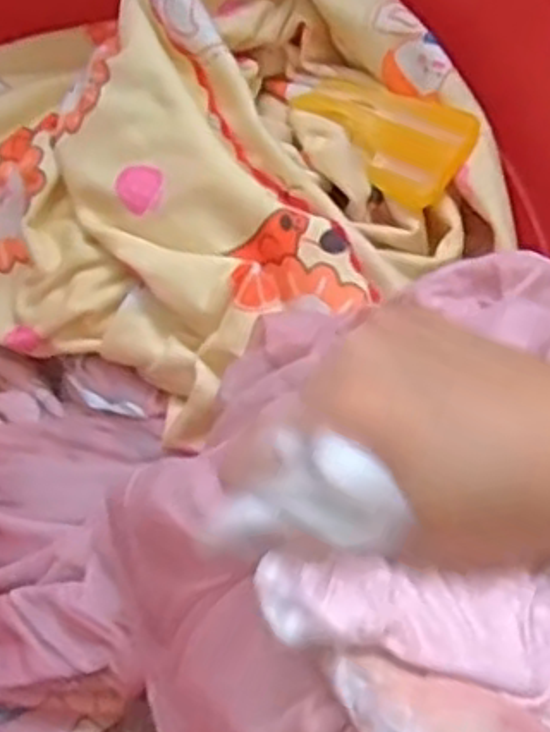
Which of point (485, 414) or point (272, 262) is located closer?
point (485, 414)

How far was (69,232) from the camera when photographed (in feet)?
1.791

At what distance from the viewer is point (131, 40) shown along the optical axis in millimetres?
528

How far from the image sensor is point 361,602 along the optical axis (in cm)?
26.0

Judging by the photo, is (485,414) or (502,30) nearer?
(485,414)

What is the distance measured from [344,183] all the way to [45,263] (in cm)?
17.2

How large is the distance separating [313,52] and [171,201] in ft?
0.456

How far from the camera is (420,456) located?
256 millimetres

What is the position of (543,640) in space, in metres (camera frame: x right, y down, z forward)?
(0.071, 0.072, 0.263)

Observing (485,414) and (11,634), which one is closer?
(485,414)

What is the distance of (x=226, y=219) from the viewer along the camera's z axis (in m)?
0.499

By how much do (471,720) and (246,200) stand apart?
31.2 cm

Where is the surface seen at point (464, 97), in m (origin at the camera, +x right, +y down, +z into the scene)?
(0.101, -0.143, 0.523)

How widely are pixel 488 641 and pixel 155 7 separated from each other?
0.400m

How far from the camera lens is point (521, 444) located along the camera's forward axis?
25.6cm

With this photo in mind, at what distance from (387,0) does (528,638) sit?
1.285 feet

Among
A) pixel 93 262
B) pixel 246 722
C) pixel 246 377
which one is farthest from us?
pixel 93 262

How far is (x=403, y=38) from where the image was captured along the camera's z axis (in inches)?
20.99

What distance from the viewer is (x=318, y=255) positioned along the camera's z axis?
491 mm

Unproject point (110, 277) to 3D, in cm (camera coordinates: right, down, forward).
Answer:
(-8.7, -4.7, 53.0)

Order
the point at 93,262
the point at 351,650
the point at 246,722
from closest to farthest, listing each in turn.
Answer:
the point at 351,650 < the point at 246,722 < the point at 93,262

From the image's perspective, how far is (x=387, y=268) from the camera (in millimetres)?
502

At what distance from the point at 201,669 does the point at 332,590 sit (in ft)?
0.301
